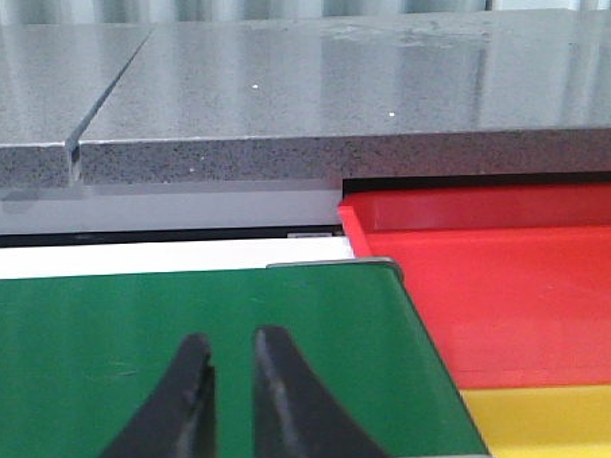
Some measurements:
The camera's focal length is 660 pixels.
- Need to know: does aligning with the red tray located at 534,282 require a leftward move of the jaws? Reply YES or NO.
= NO.
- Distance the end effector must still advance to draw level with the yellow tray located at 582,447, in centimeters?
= 16.7
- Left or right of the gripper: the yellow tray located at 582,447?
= right
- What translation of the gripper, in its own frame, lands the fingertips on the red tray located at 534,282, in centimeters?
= 21.7 right, 15.1 down and 32.4 forward
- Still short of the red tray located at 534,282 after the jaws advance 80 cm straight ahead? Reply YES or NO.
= NO.
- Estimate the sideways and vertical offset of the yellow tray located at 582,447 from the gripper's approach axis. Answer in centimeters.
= 17.3 right and 16.1 down
